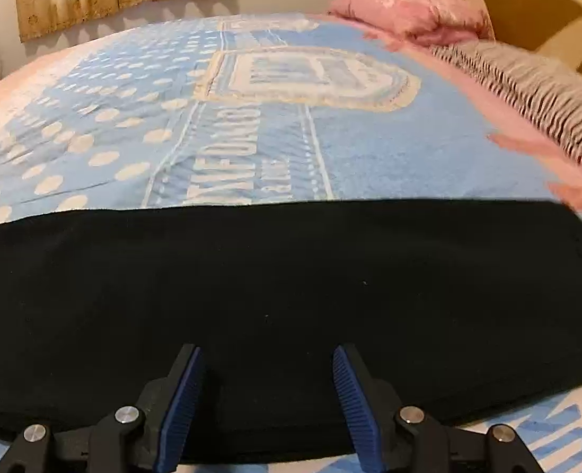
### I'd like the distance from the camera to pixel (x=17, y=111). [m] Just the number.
0.42

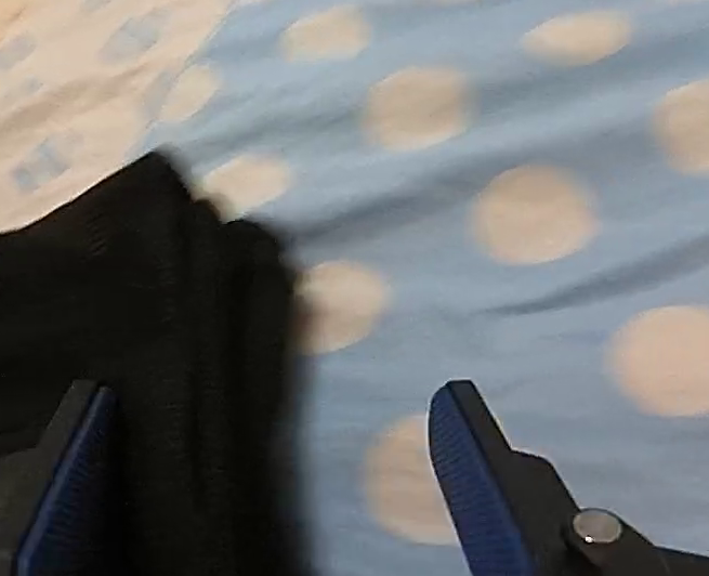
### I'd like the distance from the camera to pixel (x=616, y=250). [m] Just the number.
0.15

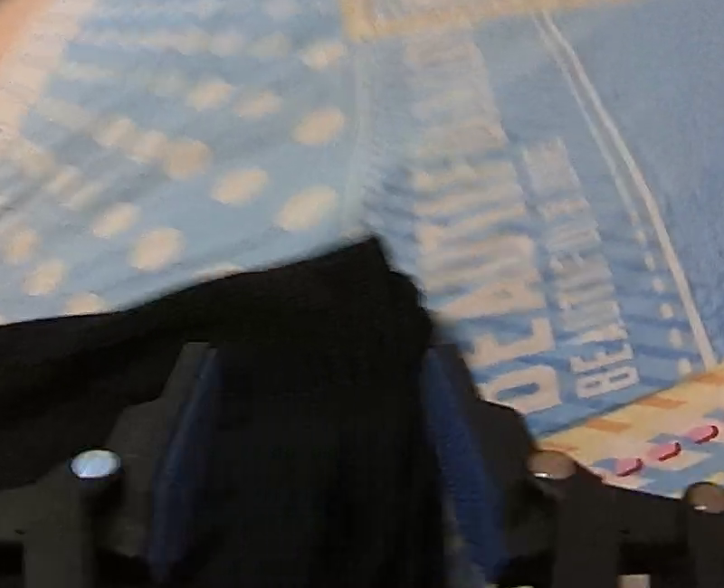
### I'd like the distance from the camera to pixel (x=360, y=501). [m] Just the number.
0.16

